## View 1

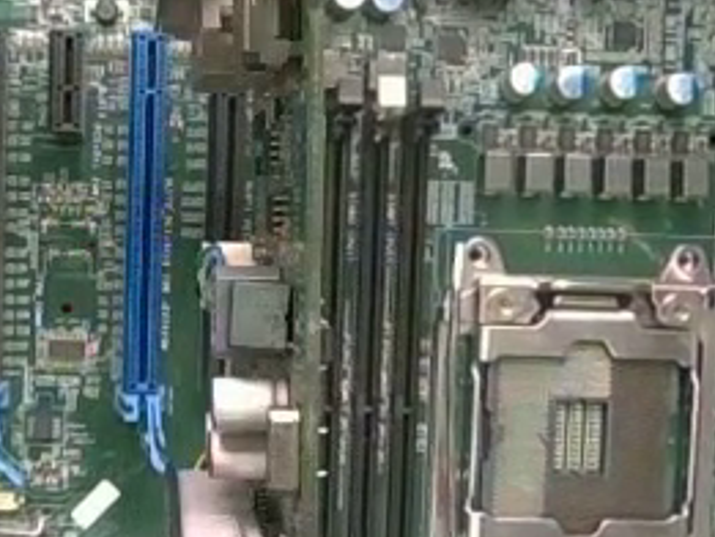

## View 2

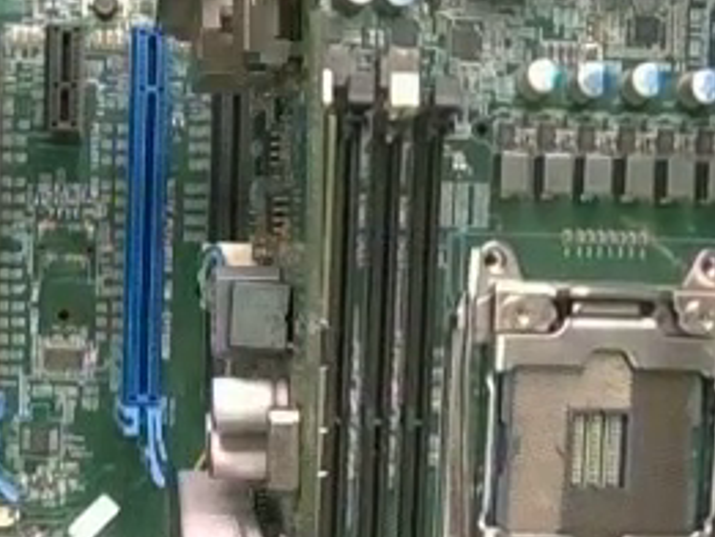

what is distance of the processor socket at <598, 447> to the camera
About 28.6 cm.

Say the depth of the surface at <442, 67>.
About 27.6 cm.

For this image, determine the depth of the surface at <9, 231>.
About 25.4 cm.

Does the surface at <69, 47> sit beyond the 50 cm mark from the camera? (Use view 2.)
No.

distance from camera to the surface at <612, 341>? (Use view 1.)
About 29.6 cm.

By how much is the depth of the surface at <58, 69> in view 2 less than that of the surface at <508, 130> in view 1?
4.4 cm.

